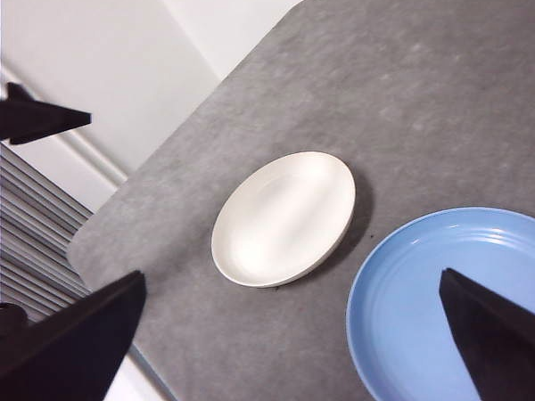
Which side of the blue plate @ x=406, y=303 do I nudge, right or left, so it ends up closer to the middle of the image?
right
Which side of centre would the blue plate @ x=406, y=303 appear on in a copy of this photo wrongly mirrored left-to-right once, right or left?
left
